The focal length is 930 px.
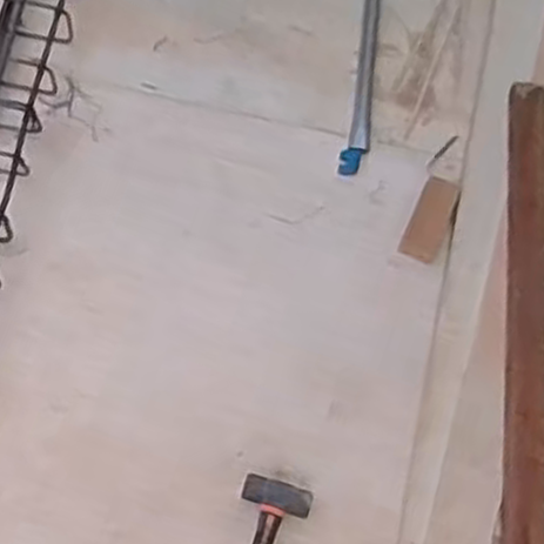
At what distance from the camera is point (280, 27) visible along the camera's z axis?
71.01 inches

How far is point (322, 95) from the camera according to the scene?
68.74 inches

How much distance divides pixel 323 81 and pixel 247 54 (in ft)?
0.516

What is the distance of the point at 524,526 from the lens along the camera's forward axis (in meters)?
1.423

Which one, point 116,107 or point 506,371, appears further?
point 116,107

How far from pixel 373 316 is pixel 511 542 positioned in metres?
0.408

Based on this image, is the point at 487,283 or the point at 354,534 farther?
the point at 487,283

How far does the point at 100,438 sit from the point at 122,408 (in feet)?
0.194

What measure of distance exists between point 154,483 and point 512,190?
804 mm

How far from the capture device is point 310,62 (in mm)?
1775

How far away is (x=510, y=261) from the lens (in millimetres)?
1593

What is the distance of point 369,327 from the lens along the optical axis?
1545 mm

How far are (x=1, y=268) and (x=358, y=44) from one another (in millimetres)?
804

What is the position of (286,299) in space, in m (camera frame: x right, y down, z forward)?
(0.023, 0.045, 1.564)

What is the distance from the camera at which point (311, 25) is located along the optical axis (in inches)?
71.20

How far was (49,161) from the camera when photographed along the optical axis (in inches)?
64.44

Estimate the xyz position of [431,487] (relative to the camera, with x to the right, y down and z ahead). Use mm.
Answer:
(250, 336, 1466)

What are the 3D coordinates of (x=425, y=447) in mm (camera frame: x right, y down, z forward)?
(244, 278, 1487)

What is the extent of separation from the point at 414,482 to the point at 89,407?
527mm

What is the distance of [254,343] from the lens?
1.532 meters
